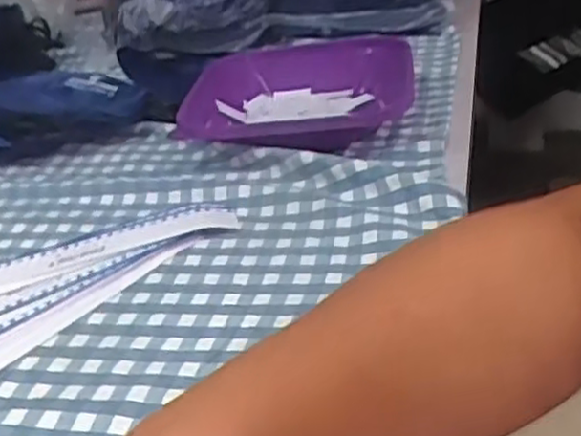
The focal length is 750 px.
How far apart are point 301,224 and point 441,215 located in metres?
0.09

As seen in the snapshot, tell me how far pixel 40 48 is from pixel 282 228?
40.3 centimetres

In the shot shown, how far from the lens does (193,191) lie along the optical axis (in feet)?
1.73

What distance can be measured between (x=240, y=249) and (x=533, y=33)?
31.51 inches

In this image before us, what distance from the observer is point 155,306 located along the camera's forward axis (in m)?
0.43

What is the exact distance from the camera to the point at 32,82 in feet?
1.98

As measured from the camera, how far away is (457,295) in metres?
0.28

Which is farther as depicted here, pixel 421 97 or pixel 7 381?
pixel 421 97

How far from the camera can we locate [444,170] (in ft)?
1.64

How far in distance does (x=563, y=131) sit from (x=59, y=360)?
1173 mm

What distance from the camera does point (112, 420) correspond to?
1.156 feet

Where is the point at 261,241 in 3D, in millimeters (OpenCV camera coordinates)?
(-18, 15, 477)

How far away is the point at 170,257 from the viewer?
469 mm

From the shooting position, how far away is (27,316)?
430mm

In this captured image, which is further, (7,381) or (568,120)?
(568,120)

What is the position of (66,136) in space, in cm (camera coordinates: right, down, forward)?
(-18.4, -6.7, 62.0)

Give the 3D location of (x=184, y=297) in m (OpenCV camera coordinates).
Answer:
(-0.061, 0.046, 0.434)

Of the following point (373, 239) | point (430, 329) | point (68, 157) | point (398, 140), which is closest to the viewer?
point (430, 329)

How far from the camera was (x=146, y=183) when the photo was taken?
1.816 ft

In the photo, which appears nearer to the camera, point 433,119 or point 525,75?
point 433,119

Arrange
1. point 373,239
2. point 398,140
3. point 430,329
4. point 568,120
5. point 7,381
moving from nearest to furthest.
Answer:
point 430,329 → point 7,381 → point 373,239 → point 398,140 → point 568,120

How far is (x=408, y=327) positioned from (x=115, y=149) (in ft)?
1.32

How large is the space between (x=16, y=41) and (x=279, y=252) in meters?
0.44
